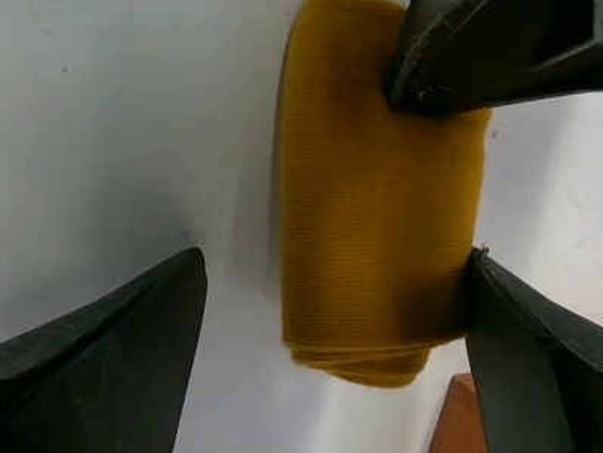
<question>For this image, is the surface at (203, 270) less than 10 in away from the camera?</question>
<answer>Yes</answer>
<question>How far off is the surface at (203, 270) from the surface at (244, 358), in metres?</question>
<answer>0.038</answer>
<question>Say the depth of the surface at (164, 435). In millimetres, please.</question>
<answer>122</answer>
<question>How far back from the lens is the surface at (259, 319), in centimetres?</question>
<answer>17.3</answer>
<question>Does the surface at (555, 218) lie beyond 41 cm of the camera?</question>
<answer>No</answer>
